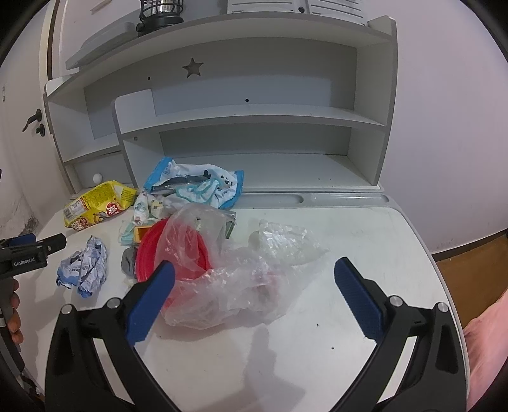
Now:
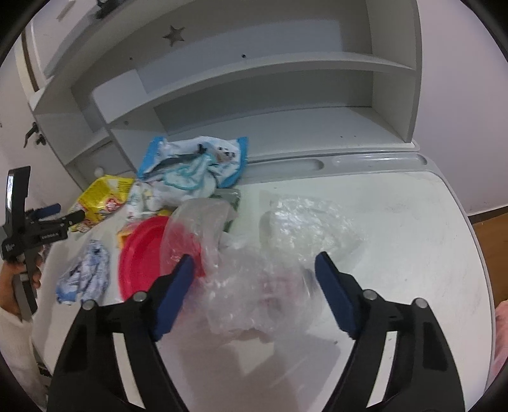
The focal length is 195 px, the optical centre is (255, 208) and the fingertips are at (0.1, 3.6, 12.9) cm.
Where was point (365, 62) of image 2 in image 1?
[346, 120]
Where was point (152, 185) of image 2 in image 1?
[158, 197]
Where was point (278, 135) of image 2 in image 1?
[267, 173]
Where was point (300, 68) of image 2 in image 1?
[294, 121]
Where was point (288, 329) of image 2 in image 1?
[272, 310]
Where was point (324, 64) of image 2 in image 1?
[314, 121]
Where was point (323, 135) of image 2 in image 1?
[304, 177]
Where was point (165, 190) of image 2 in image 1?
[177, 201]
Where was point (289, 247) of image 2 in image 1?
[272, 256]
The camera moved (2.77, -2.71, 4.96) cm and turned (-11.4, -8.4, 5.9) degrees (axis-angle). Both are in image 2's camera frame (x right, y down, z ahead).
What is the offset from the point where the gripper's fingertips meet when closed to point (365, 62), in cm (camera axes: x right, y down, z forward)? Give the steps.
In image 1: (346, 120)
Lens distortion: too large to triangulate
Depth by eye ≈ 15.6 cm
Right of the camera ≈ 13.1 cm
Down from the camera ≈ -17.5 cm
Offset = (right, down, depth) − fingertips = (13.1, -17.5, 15.6) − (0.1, 3.6, 12.9) = (13.0, -21.1, 2.7) cm
Between the fingers? no
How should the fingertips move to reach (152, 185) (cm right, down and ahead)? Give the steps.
In image 1: (158, 197)
Lens distortion: too large to triangulate
Depth by eye ≈ 23.2 cm
Right of the camera ≈ -13.8 cm
Down from the camera ≈ -3.0 cm
Offset = (right, down, depth) − fingertips = (-13.8, -3.0, 23.2) − (0.1, 3.6, 12.9) = (-13.9, -6.6, 10.3) cm
Between the fingers? no
